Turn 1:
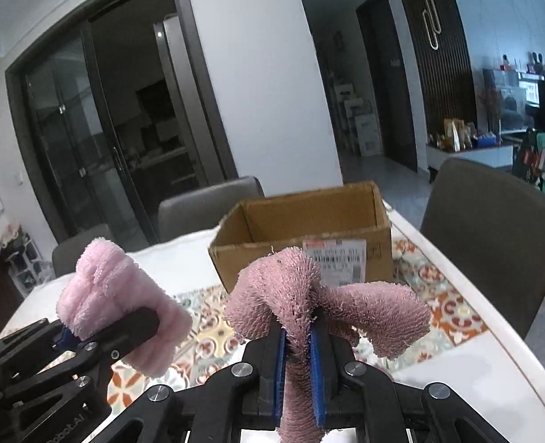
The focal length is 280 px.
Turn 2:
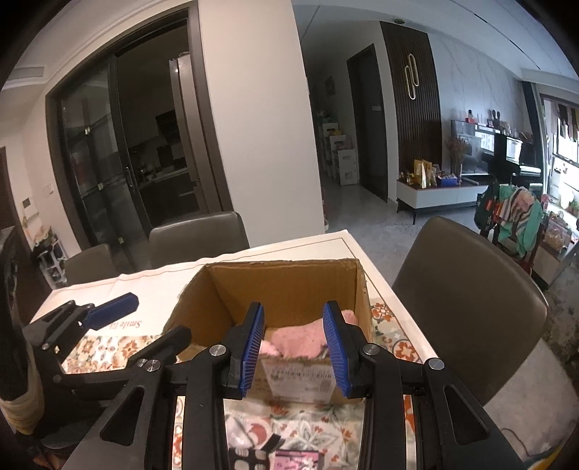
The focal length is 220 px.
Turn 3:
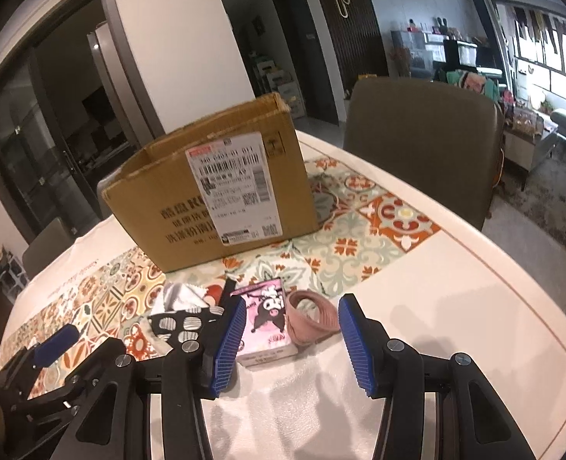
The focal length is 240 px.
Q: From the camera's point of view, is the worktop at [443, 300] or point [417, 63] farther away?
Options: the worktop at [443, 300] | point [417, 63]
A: point [417, 63]
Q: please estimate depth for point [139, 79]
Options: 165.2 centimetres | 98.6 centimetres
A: 98.6 centimetres
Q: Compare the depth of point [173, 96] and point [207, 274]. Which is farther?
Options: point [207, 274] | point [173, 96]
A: point [173, 96]
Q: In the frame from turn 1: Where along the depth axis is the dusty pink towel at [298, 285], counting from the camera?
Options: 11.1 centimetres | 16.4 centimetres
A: 11.1 centimetres
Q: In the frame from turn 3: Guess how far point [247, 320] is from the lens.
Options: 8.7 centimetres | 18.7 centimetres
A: 18.7 centimetres
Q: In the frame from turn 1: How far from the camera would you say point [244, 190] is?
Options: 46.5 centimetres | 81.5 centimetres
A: 81.5 centimetres
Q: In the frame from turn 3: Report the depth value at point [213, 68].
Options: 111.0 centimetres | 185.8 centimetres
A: 111.0 centimetres
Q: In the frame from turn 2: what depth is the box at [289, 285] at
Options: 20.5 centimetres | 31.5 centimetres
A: 31.5 centimetres
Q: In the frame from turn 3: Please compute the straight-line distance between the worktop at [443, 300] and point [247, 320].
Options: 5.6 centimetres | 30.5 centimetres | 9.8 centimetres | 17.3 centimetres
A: 17.3 centimetres
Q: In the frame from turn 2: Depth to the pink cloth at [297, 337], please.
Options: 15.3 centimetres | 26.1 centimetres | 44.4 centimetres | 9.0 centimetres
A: 26.1 centimetres
